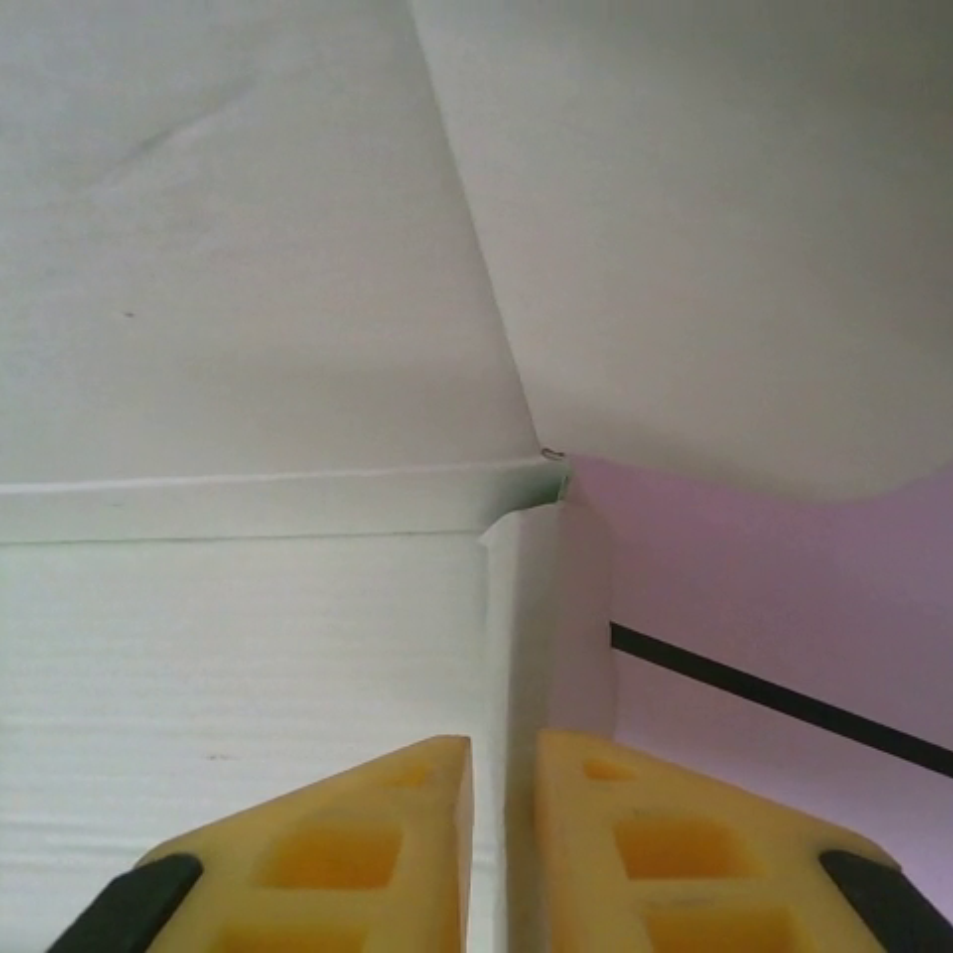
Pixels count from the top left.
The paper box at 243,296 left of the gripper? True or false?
true
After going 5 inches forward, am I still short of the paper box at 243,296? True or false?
false
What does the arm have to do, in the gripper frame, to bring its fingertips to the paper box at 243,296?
1.9 inches to the left; 1.5 inches up; 3.2 inches forward
